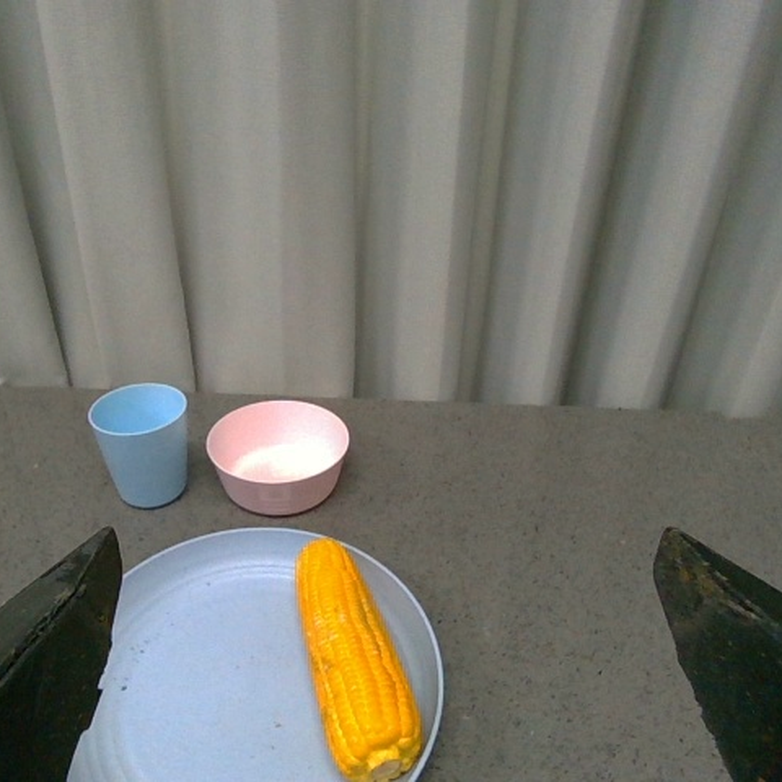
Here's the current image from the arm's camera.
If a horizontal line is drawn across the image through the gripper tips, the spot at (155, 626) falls below it.
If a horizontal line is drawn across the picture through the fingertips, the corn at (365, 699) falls below it.
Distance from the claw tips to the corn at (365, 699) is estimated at 0.267 m.
